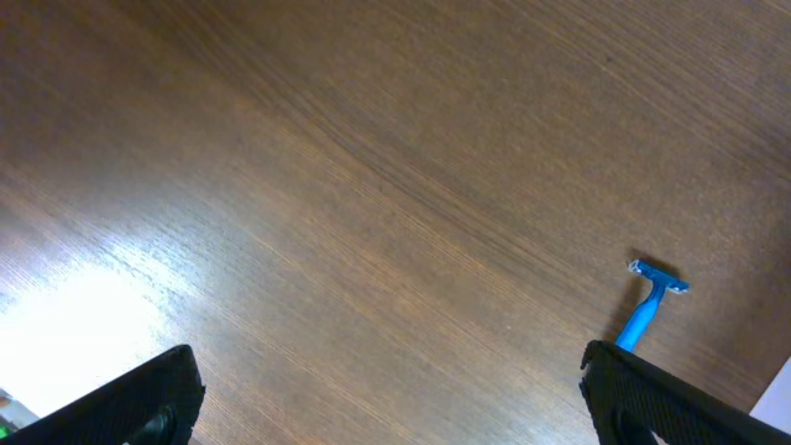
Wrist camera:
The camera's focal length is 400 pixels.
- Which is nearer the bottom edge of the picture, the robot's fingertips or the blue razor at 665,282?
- The robot's fingertips are closer to the bottom edge than the blue razor at 665,282.
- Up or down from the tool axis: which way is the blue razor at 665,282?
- Shift down.
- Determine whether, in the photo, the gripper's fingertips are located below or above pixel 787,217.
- In the photo, the gripper's fingertips are below pixel 787,217.
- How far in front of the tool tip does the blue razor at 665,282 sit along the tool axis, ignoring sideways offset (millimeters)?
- About 186 millimeters, forward only.
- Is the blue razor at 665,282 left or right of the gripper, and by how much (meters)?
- Close to 0.208 meters right.
